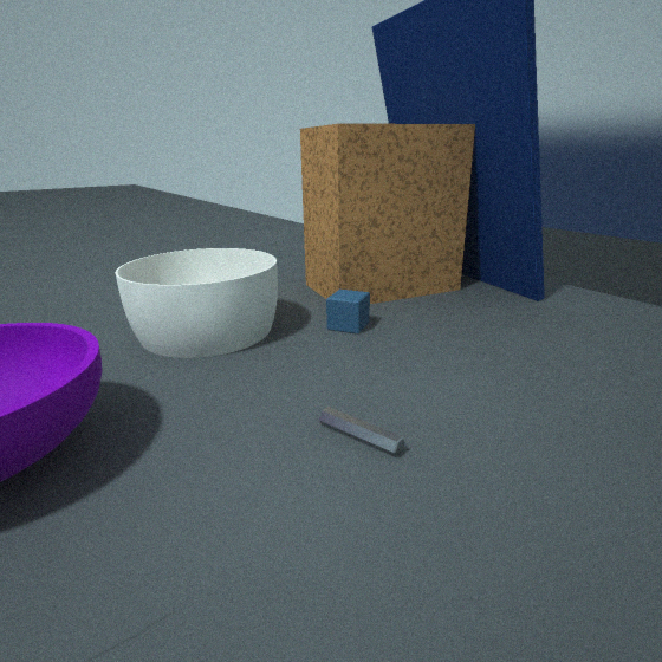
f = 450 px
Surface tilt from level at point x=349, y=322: 90°
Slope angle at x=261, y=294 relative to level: 87°
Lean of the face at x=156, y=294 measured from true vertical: 1°
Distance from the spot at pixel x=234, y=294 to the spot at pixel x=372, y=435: 0.108 meters
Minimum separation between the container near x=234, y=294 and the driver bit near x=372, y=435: 0.082 meters
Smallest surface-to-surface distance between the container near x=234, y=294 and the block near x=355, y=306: 0.029 meters
